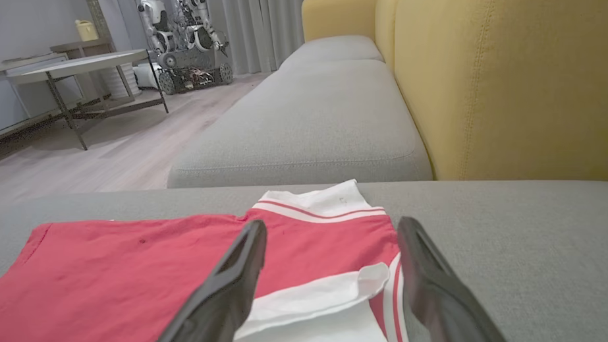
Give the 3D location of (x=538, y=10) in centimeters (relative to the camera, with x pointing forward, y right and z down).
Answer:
(42.9, 31.6, -21.7)

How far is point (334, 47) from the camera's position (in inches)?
81.93

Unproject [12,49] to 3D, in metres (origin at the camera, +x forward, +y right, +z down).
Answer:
(2.587, -2.191, -0.909)

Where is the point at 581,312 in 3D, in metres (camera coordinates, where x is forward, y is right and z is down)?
(0.216, 0.210, 0.106)

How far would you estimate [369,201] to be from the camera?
0.399 m

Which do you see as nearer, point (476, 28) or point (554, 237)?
point (554, 237)

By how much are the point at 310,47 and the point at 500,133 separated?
193.3cm

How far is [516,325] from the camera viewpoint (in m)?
0.215

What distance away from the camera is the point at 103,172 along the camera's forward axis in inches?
65.59

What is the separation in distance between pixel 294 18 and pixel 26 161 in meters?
2.729

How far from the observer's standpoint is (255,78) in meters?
3.615

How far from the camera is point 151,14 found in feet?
11.362

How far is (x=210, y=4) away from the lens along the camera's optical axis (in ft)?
12.038

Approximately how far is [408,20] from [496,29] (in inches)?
25.44

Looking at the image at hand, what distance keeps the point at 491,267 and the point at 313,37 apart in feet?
9.528

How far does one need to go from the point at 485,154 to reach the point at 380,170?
0.606 ft

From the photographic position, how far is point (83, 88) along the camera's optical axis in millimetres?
2885

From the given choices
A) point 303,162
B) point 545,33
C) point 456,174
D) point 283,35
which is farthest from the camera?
point 283,35

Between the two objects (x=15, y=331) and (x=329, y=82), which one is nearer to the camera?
(x=15, y=331)

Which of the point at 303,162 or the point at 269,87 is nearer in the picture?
the point at 303,162

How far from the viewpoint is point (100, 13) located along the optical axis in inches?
126.36

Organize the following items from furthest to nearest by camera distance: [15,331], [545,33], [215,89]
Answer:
[215,89] > [545,33] > [15,331]

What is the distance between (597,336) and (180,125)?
233.7 cm
